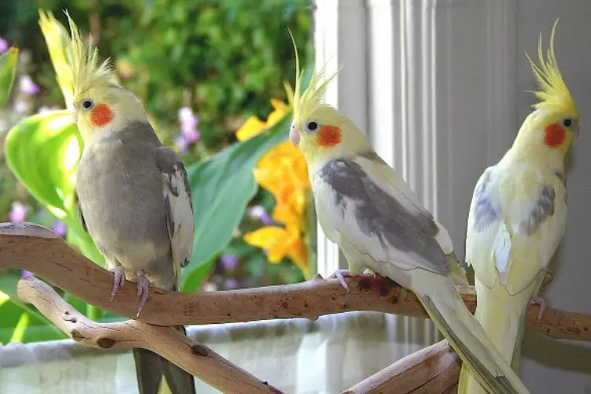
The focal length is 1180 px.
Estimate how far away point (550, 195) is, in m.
0.842
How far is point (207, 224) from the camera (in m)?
1.012
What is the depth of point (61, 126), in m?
0.972
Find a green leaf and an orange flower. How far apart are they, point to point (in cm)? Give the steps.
Green leaf: at (224, 196), depth ~ 101.3 cm
Orange flower: at (284, 190), depth ~ 102.8 cm
Difference in the image plane ~ 5.2 cm
Depth difference = 102.8 - 101.3 = 1.5 cm
Total distance = sqrt(difference in the image plane**2 + depth difference**2) = sqrt(5.2**2 + 1.5**2) = 5.4 cm
